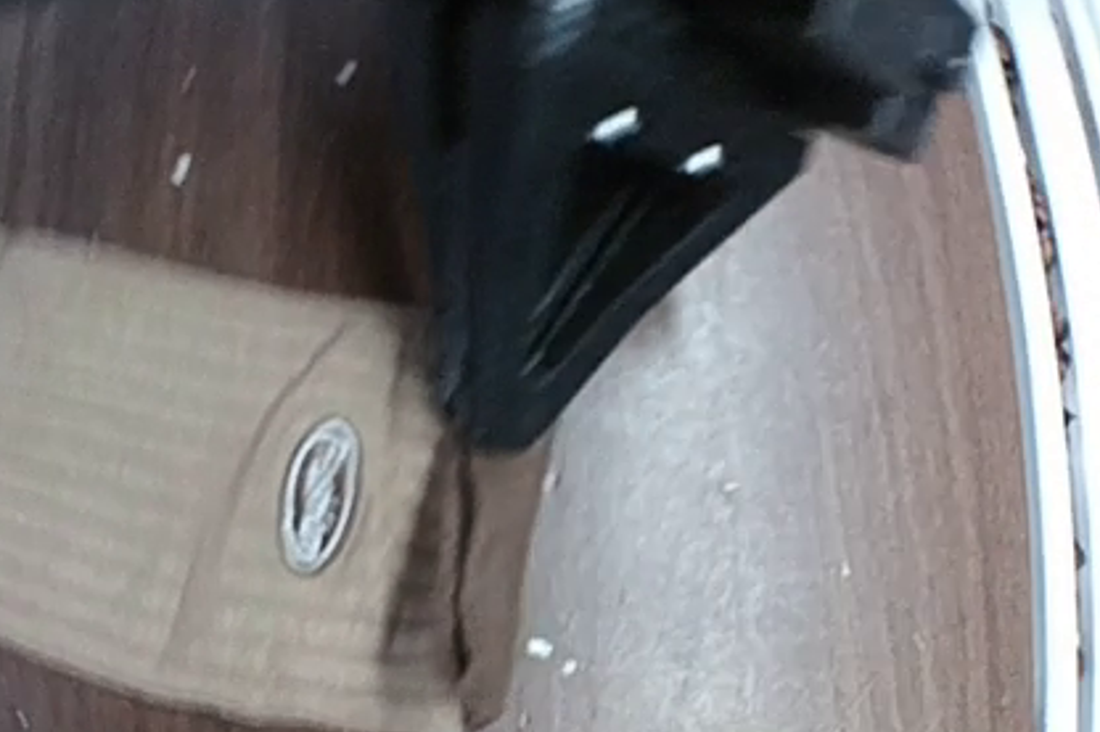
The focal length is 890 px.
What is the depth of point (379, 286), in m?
0.177
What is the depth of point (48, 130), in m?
0.168
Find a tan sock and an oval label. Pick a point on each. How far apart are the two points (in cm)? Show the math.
Tan sock: pixel (46, 445), depth ~ 15.8 cm
Oval label: pixel (321, 484), depth ~ 16.8 cm
Offset across the image ~ 5.6 cm
Depth offset = 16.8 - 15.8 = 1.0 cm
Straight-line distance = sqrt(offset across the image**2 + depth offset**2) = sqrt(5.6**2 + 1.0**2) = 5.7 cm
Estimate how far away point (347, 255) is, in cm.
17.6
